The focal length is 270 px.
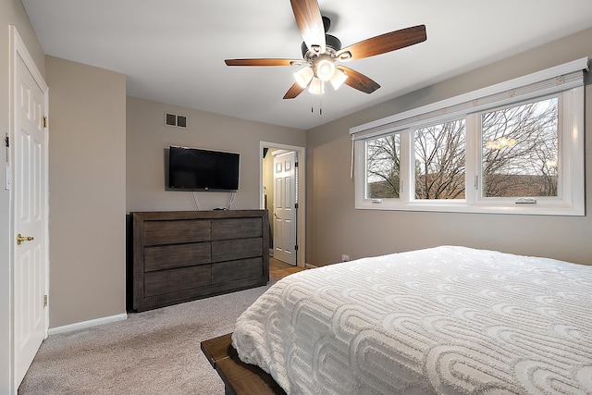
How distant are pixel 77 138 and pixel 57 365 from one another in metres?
1.76

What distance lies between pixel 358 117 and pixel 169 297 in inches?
125

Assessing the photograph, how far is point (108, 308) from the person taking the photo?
248cm

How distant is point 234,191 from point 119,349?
2239 mm

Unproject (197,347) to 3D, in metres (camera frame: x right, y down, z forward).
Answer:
(-0.76, 1.15, 2.06)

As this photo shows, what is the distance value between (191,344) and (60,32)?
2524 mm

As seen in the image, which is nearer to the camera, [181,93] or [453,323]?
[453,323]

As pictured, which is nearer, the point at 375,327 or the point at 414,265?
the point at 375,327

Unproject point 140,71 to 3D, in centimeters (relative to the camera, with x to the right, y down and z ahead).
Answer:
(-147, -119, 254)

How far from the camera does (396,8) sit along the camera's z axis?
1.72 meters

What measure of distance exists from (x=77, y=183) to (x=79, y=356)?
1365 mm

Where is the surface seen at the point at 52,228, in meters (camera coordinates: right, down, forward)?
(-2.03, 0.25, 2.23)

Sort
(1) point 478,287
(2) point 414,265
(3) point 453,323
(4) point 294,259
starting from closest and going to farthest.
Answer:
(3) point 453,323 → (1) point 478,287 → (2) point 414,265 → (4) point 294,259

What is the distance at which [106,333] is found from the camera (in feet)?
7.42

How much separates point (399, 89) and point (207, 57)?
198cm

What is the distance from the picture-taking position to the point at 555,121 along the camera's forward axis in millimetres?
2080

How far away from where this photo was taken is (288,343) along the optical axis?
1016 mm

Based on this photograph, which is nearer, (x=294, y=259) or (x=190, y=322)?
(x=190, y=322)

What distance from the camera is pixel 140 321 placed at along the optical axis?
2.50m

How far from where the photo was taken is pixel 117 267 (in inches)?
99.3

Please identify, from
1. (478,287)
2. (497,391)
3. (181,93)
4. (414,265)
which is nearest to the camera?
(497,391)

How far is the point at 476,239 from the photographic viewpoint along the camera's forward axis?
8.00ft

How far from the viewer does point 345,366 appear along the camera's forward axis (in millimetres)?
792
